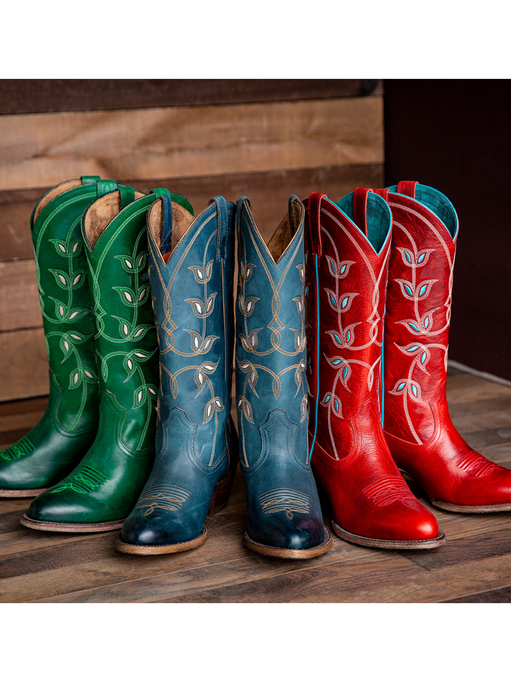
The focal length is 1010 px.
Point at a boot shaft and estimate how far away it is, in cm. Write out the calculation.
Location: (193, 319)
Edges: (182, 197), (203, 463)
Apparent size = √((203 - 182)² + (463 - 197)²) = 267 px
Actual size ≈ 29.3 cm
Depth = focal length · actual size / apparent size = 1010 · 29.3 / 267 = 110.8 cm
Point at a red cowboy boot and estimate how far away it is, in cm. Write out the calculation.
Location: (355, 377)
Edges: (325, 196), (374, 545)
Apparent size = √((374 - 325)² + (545 - 196)²) = 352 px
Actual size ≈ 39.2 cm
Depth = focal length · actual size / apparent size = 1010 · 39.2 / 352 = 112.5 cm
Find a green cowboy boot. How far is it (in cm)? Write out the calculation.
Location: (116, 376)
Edges: (97, 528), (133, 190)
Apparent size = √((133 - 97)² + (528 - 190)²) = 340 px
Actual size ≈ 38.6 cm
Depth = focal length · actual size / apparent size = 1010 · 38.6 / 340 = 114.7 cm
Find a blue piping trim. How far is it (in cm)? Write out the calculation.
Location: (317, 358)
Edges: (308, 460), (317, 254)
Apparent size = √((317 - 308)² + (460 - 254)²) = 206 px
Actual size ≈ 23.6 cm
Depth = focal length · actual size / apparent size = 1010 · 23.6 / 206 = 115.7 cm
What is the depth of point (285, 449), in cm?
110.3
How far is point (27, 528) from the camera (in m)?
1.144
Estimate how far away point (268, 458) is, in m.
1.099
